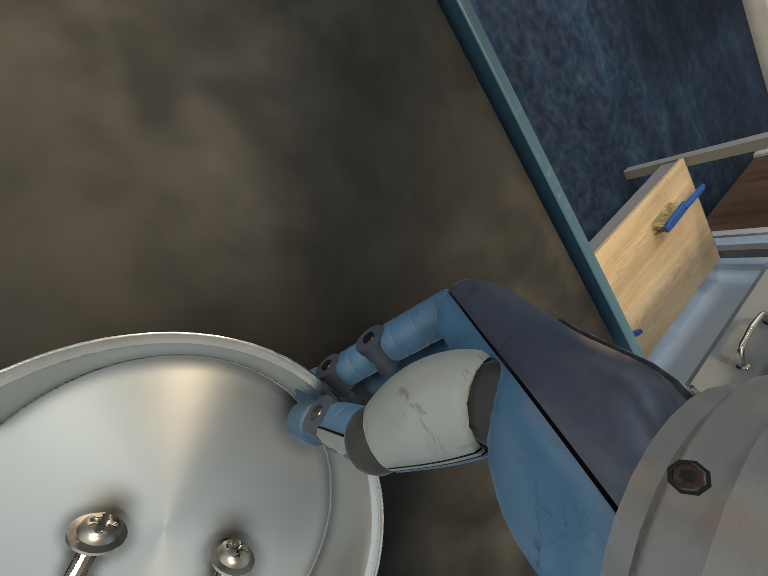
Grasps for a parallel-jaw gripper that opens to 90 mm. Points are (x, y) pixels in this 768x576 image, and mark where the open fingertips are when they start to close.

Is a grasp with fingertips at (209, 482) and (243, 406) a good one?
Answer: No

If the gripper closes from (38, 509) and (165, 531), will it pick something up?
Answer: Yes

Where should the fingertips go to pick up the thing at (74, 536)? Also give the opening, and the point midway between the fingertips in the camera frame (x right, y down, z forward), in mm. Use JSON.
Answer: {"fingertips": [[80, 565], [130, 476]], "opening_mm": 29, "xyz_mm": [-94, 78, 124]}

